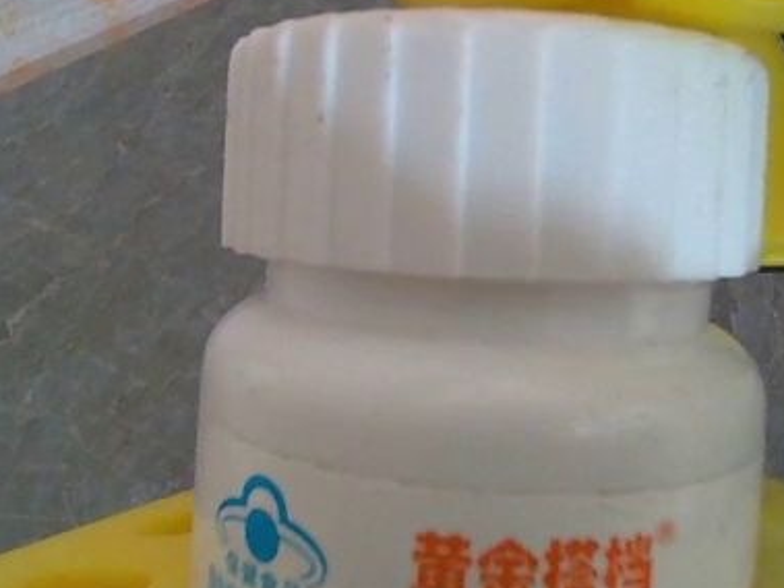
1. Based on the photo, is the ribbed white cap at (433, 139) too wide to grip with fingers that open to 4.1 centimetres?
No.
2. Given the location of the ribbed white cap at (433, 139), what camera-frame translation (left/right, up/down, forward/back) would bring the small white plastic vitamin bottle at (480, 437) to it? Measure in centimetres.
0.3 centimetres left, then 1.8 centimetres up, then 0.2 centimetres forward.
